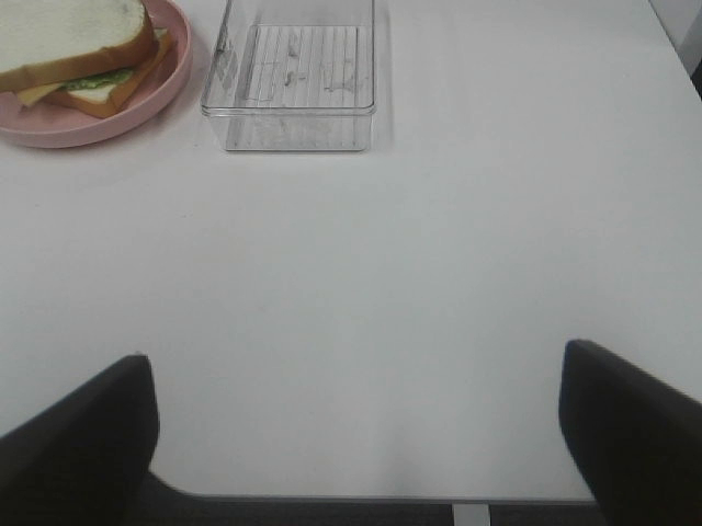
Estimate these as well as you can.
To center on the sandwich @ (78, 49), the arm must translate left.
Along the tool axis, the sandwich @ (78, 49) sits beyond the tool tip by 373 mm.
